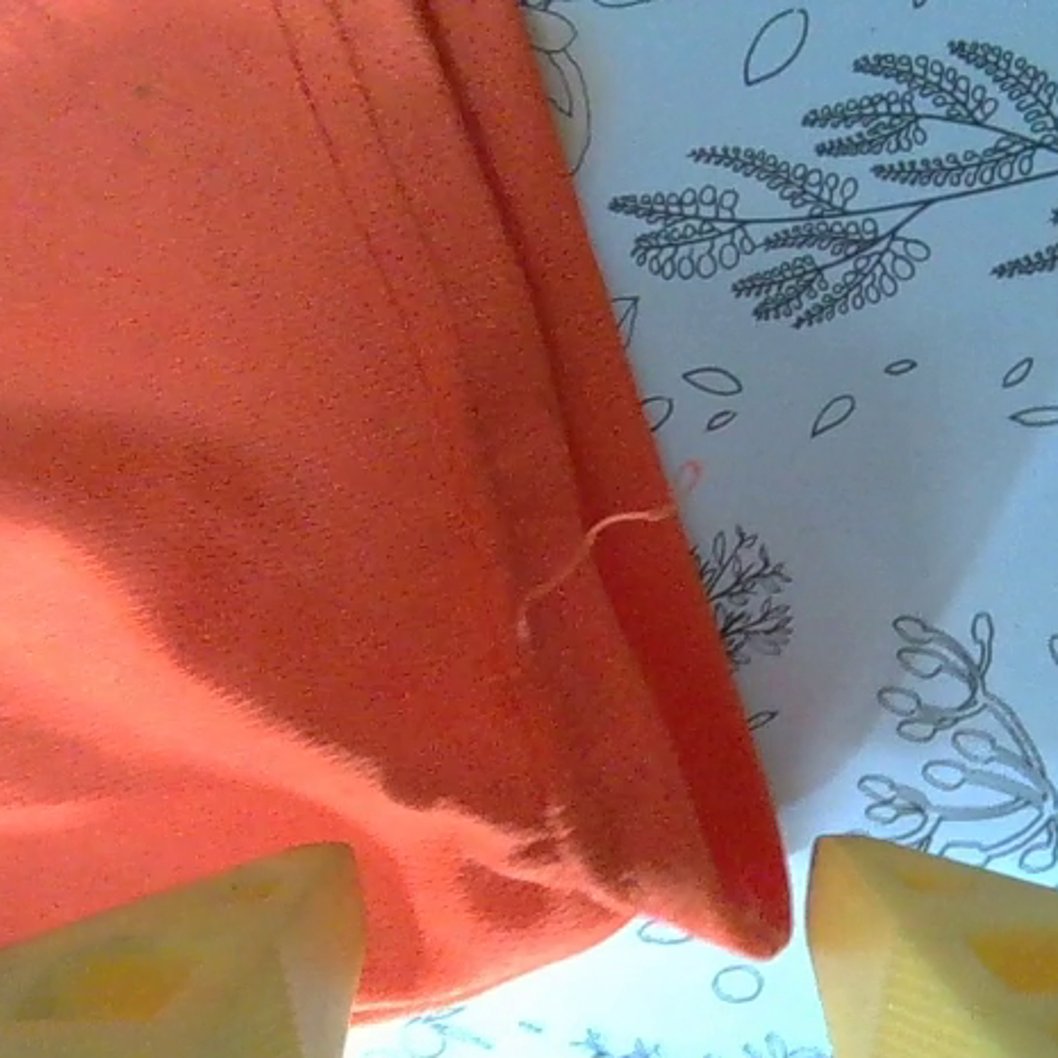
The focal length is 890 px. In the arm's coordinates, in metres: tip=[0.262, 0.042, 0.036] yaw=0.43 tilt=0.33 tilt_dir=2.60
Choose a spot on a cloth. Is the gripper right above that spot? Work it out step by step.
Cloth: at (237, 387)
Going straight down, the gripper lands at: (592, 866)
Offset right in the image ≈ -0.048 m
Offset up in the image ≈ 0.053 m
Image right, in the arm's axes = (cos(yaw), sin(yaw)) = (cos(0.43), sin(0.43)) = (0.909, 0.417)
Image up, in the arm's axes = (-sin(yaw), cos(yaw)) = (-0.417, 0.909)
Move = offset right * image right + offset up * image up = -0.048 * (0.909, 0.417) + 0.053 * (-0.417, 0.909) = (-0.066, 0.028) m
New position = tip + move = (0.262, 0.042) + (-0.066, 0.028) = (0.196, 0.070) m
Length of the move = sqrt((-0.066)^2 + 0.028^2) = 0.072 m
Lined up (within 0.02 m)? 0.072 >= 0.02, so no
